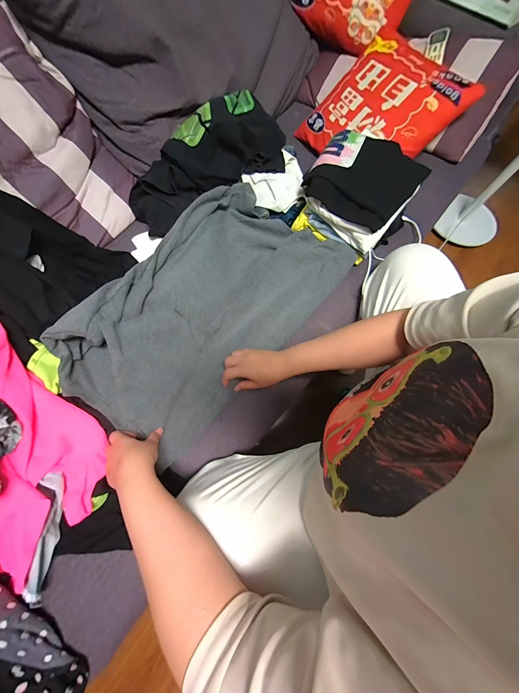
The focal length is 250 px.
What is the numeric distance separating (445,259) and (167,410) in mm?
665

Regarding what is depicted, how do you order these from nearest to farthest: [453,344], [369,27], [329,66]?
[453,344] → [369,27] → [329,66]

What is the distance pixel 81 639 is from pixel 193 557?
1.107 ft

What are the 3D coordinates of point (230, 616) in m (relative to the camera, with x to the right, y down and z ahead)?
(-0.030, 0.274, 0.250)

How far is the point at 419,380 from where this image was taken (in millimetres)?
283

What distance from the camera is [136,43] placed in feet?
1.740

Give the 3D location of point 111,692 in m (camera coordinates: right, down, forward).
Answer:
(-0.384, 0.896, 0.640)

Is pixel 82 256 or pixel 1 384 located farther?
pixel 82 256

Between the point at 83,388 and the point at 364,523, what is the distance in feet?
1.678

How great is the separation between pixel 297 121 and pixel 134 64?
1.702 ft

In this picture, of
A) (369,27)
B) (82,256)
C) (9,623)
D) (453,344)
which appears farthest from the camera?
(369,27)

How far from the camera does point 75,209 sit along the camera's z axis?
1.935ft

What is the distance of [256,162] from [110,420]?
2.455 feet

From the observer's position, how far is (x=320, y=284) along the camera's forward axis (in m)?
0.640

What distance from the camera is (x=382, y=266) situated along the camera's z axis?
56.6 centimetres

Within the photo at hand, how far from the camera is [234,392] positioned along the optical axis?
1.814 feet

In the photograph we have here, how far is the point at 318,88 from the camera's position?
2.718 ft

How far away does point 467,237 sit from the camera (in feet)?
4.029

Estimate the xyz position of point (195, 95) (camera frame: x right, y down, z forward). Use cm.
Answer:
(-16.5, -64.7, 63.7)

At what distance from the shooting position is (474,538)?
176 mm

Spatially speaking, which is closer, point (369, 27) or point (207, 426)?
point (207, 426)

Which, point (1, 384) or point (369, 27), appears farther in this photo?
point (369, 27)

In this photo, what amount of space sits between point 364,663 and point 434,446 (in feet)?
0.549
